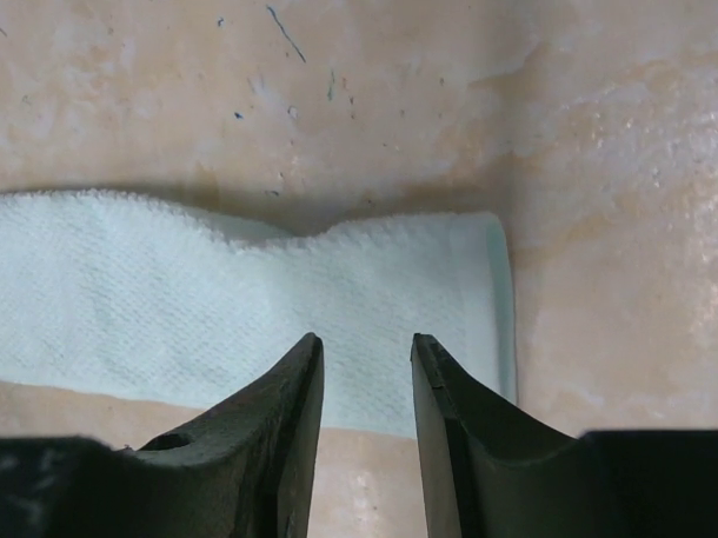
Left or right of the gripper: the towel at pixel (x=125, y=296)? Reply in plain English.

Relative to my fingers, the towel is on my left.

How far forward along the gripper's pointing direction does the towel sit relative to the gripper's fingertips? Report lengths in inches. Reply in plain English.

The along-axis distance from the fingertips to the towel works out to 3.2 inches.

